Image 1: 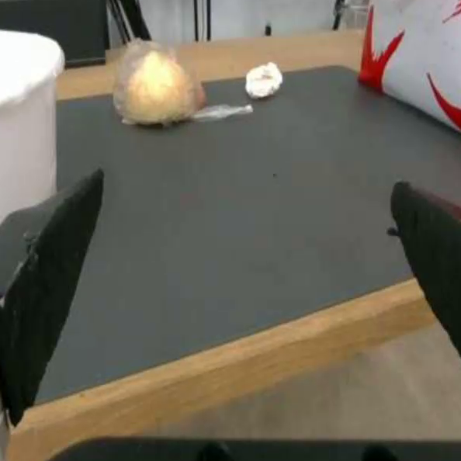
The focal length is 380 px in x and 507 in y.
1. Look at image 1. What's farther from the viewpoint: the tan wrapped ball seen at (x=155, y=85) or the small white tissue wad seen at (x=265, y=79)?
The small white tissue wad is more distant.
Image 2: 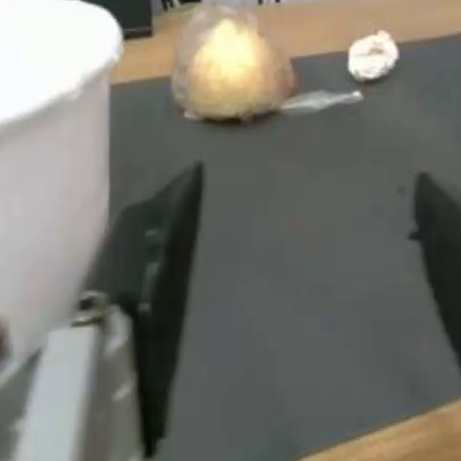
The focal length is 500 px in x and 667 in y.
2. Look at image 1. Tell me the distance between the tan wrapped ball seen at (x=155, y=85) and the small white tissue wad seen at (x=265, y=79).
About 165 millimetres, straight-line.
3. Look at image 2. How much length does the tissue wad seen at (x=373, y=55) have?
Roughly 52 millimetres.
